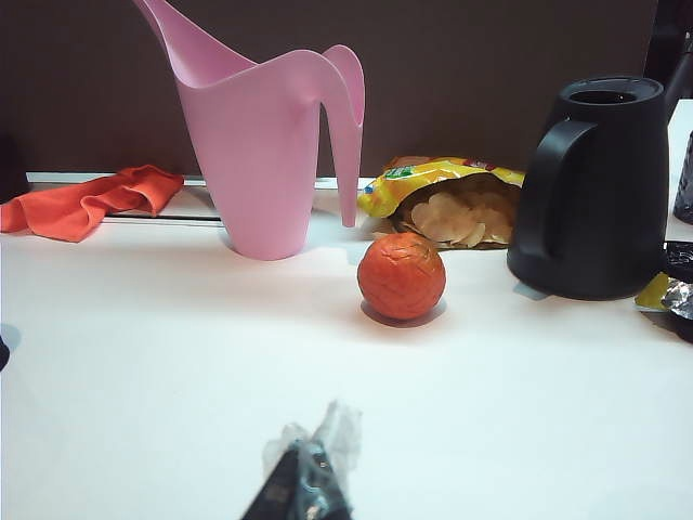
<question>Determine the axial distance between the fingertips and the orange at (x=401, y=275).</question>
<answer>Approx. 263 millimetres.</answer>
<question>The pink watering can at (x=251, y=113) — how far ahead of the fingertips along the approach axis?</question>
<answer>377 millimetres in the pointing direction.</answer>
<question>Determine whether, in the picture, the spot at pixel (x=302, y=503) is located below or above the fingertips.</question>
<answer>The spot at pixel (x=302, y=503) appears below the fingertips in the picture.</answer>
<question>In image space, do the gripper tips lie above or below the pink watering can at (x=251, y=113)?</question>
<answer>The gripper tips appear below the pink watering can at (x=251, y=113) in the shot.</answer>
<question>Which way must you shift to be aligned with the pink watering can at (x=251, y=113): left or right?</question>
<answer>My answer: left.</answer>
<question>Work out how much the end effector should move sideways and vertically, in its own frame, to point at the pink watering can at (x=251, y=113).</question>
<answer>It's 89 millimetres left and 37 millimetres down.</answer>
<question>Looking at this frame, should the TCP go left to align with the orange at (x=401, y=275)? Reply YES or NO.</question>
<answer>NO</answer>
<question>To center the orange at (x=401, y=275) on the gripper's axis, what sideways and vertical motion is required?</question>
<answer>It's 42 millimetres right and 133 millimetres down in the gripper's frame.</answer>
